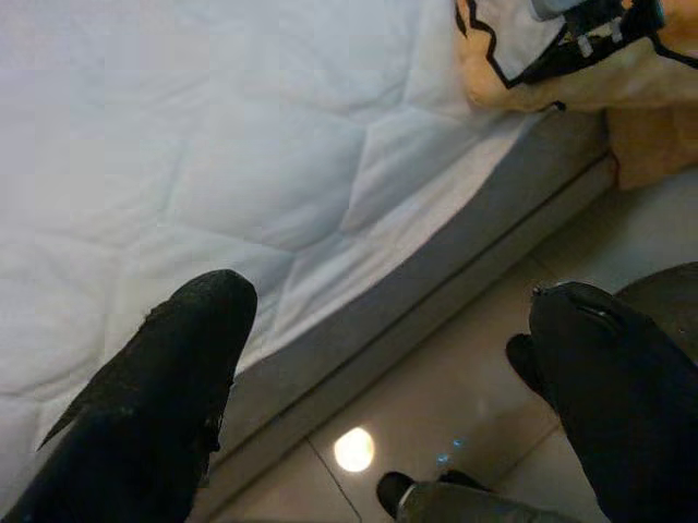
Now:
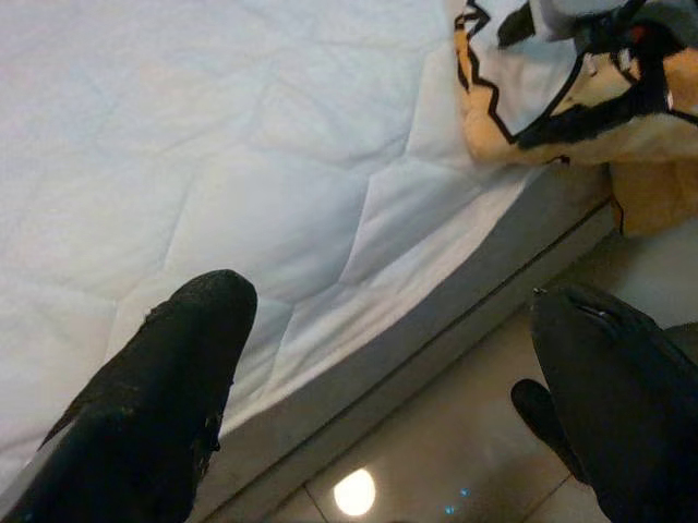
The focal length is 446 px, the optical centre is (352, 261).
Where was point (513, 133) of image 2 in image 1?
[509, 78]
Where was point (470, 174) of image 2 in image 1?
[467, 122]
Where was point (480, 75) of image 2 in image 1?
[477, 18]
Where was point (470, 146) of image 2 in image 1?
[468, 93]
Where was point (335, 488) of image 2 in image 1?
[336, 443]
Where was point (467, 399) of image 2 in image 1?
[463, 354]
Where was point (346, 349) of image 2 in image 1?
[346, 296]
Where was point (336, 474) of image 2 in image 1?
[337, 427]
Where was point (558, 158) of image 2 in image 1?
[554, 104]
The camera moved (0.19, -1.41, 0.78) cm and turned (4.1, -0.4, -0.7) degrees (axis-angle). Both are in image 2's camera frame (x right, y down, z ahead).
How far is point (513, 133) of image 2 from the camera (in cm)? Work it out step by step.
Match in image 1: (509, 78)
Lens distortion: small
Corrected for the turn = (509, 78) rotated by (-4.1, 0.4, 0.7) degrees = (510, 116)
Disparity in y = 116 − 133 = -17 px
Pixels from centre = 116 − 261 = -145 px
Depth = (focal length × move down − pixels from centre × move ahead) ÷ disparity = (446 × (-1.41) − (-145) × 0.78) ÷ (-17) = (-628.86 − (-113.1)) ÷ (-17) = -515.76 ÷ (-17) = 30.3 cm
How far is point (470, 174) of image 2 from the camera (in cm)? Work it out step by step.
Match in image 1: (467, 122)
Lens distortion: small
Corrected for the turn = (467, 122) rotated by (-4.1, 0.4, 0.7) degrees = (470, 157)
Disparity in y = 157 − 174 = -17 px
Pixels from centre = 157 − 261 = -104 px
Depth = (focal length × move down − pixels from centre × move ahead) ÷ disparity = (446 × (-1.41) − (-104) × 0.78) ÷ (-17) = (-628.86 − (-81.12)) ÷ (-17) = -547.74 ÷ (-17) = 32.2 cm
